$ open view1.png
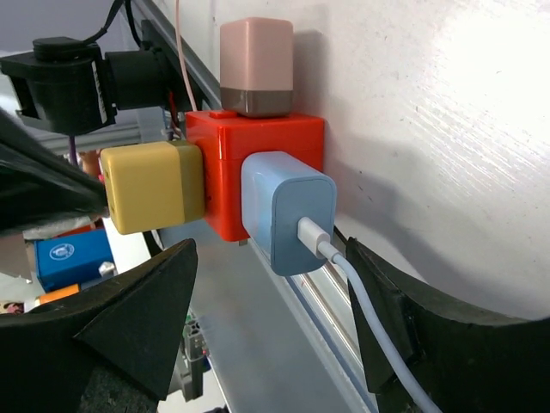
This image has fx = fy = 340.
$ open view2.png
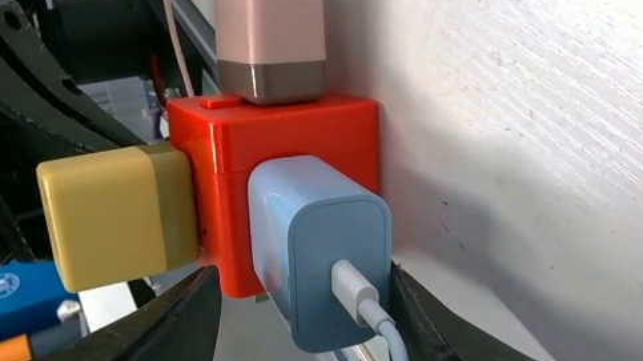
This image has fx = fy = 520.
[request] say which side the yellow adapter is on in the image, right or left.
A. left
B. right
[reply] A.
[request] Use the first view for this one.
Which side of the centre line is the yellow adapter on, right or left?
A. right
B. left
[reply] B.
